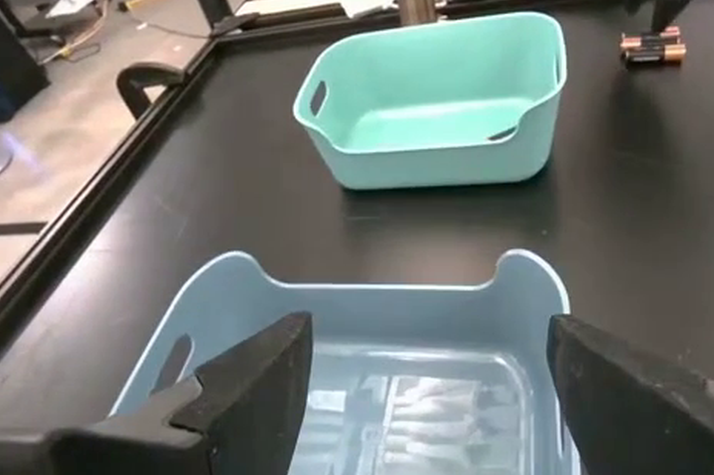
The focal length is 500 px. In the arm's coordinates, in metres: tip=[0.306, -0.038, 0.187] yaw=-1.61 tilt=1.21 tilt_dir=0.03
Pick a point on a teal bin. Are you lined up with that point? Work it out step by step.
Teal bin: at (437, 77)
Where the gripper would land, going straight down: below the picture
Offset right in the picture ≈ 0.020 m
Offset up in the picture ≈ 0.423 m
Picture right, in the arm's axes = (cos(yaw), sin(yaw)) = (cos(-1.61), sin(-1.61)) = (-0.039, -0.999)
Picture up, in the arm's axes = (-sin(yaw), cos(yaw)) = (0.999, -0.039)
Move = offset right × picture right + offset up × picture up = 0.020 × (-0.039, -0.999) + 0.423 × (0.999, -0.039) = (0.422, -0.036) m
Target = tip + move = (0.306, -0.038) + (0.422, -0.036) = (0.728, -0.074) m
Length of the move = √(0.422² + (-0.036)²) = 0.424 m
Lined up (within 0.02 m)? 0.424 ≥ 0.02, so no
